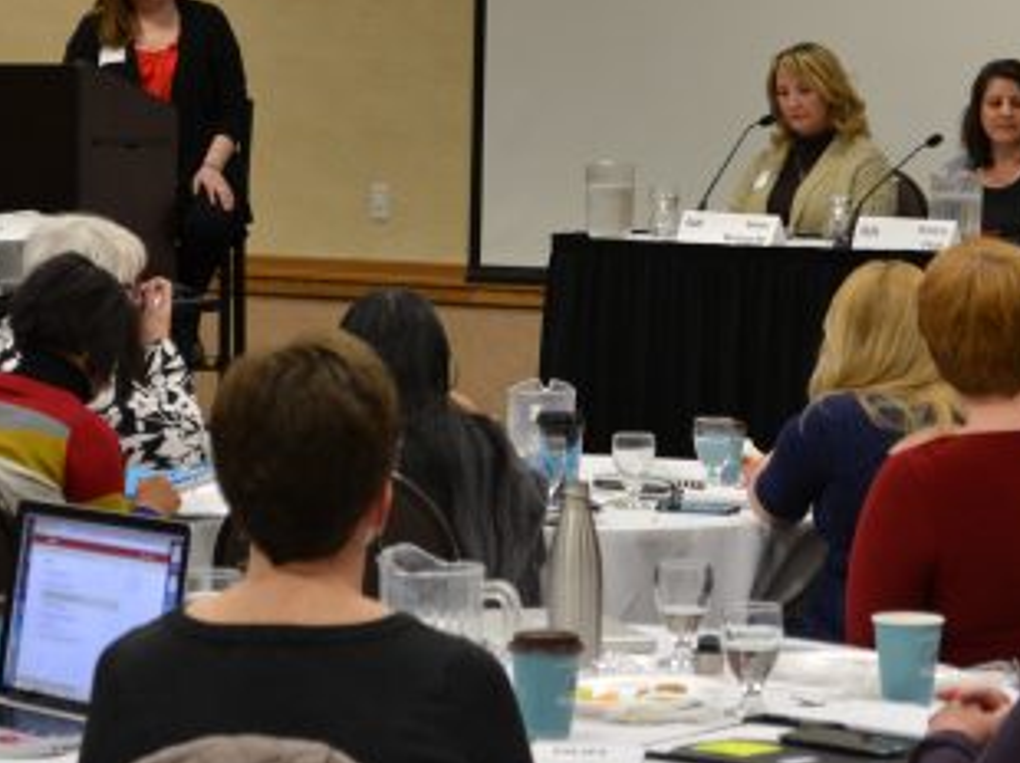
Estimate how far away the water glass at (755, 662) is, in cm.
547.0
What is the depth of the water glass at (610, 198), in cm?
1265.9
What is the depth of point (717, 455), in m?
9.093
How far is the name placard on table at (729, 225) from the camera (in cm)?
1219.9
